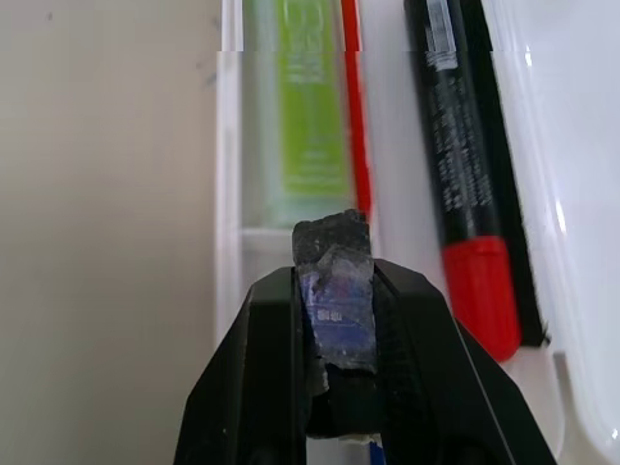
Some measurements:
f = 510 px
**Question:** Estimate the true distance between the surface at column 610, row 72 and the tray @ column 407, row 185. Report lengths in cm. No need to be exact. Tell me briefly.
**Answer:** It comes to 7 cm.

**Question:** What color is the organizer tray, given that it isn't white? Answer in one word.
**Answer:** White

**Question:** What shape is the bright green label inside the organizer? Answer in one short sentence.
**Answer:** It is a long rectangle.

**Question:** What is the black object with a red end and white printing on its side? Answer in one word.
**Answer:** Marker

